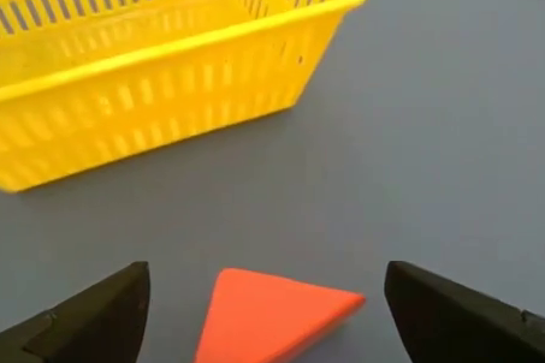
The left/right gap between the gripper fingers and the salmon-pink triangle block located at (260, 334) measures 0.3 cm to the left.
The horizontal and vertical correction to target the yellow tray located at (84, 75) is 5.0 cm to the left and 5.3 cm up.
Ignoring sideways offset, the yellow tray located at (84, 75) is ahead of the fingertips along the gripper's pointing direction by 1.7 cm.
